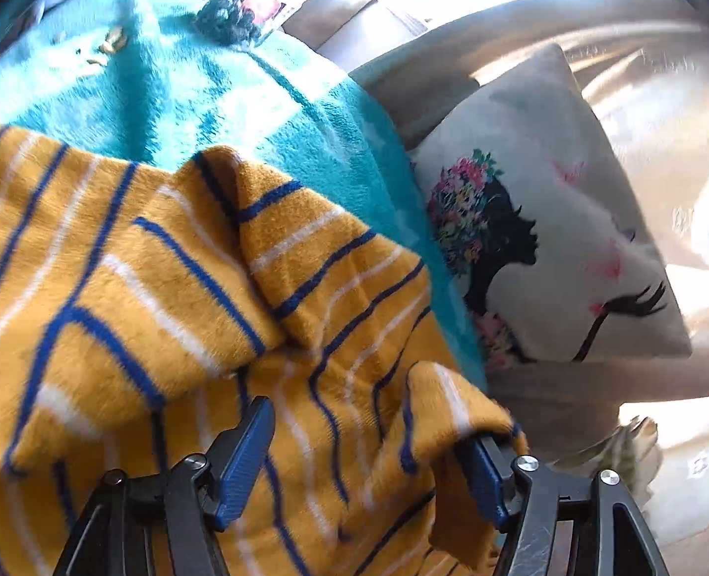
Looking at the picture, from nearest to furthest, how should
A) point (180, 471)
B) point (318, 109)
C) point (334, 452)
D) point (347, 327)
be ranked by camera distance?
1. point (180, 471)
2. point (334, 452)
3. point (347, 327)
4. point (318, 109)

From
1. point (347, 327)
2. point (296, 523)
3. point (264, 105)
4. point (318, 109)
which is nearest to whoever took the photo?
point (296, 523)

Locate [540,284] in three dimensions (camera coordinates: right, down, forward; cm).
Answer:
(17.8, -0.8, 25.4)

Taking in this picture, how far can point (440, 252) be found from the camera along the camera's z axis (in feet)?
1.121

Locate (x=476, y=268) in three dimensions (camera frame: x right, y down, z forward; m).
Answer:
(0.131, -0.023, 0.310)

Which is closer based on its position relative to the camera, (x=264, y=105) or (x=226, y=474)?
(x=226, y=474)

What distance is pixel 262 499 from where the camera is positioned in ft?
0.267

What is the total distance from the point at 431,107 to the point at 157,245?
1.626 ft

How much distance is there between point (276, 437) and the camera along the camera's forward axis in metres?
0.097

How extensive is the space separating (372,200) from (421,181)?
164 millimetres

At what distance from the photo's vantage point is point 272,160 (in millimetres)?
174

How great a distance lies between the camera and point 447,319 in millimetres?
292

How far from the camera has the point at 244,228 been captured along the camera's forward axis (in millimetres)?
99

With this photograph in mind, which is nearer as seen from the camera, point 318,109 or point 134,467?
point 134,467

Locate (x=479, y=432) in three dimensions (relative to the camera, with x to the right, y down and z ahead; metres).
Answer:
(0.040, 0.045, 0.083)

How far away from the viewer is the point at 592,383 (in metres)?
0.275

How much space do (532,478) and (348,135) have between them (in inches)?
11.56

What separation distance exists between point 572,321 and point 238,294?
282mm

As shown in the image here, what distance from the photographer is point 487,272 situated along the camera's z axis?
0.980ft

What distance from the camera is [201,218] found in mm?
93

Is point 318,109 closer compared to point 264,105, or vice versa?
point 264,105

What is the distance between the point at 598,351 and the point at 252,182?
307 mm

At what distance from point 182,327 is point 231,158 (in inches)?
2.36
